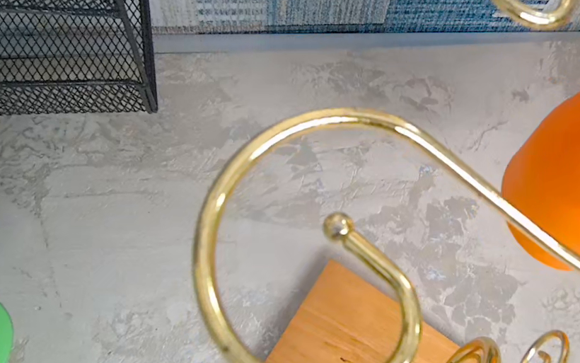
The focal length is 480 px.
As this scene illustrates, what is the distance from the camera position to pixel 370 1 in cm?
51.9

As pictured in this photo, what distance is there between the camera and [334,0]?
51.5 cm

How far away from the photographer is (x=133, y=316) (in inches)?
15.93

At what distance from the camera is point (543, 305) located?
42.5cm

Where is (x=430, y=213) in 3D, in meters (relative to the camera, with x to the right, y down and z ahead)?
(0.141, 0.029, 0.454)

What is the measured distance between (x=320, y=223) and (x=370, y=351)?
11.9 centimetres

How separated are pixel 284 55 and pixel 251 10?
0.051m

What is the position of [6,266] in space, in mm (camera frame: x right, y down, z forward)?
(-202, 63, 415)

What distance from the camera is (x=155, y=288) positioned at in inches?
16.29

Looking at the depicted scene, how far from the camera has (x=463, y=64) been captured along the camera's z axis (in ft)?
1.732

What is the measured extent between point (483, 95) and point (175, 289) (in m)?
0.367

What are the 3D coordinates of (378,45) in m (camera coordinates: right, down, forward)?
(0.105, -0.143, 0.543)

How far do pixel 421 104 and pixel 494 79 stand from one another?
10.3 centimetres

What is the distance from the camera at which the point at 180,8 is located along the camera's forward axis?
50.6cm

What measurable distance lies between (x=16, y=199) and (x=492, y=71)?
1.546 feet

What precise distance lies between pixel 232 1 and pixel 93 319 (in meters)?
0.295

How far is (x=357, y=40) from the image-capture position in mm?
544

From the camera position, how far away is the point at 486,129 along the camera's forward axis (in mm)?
497
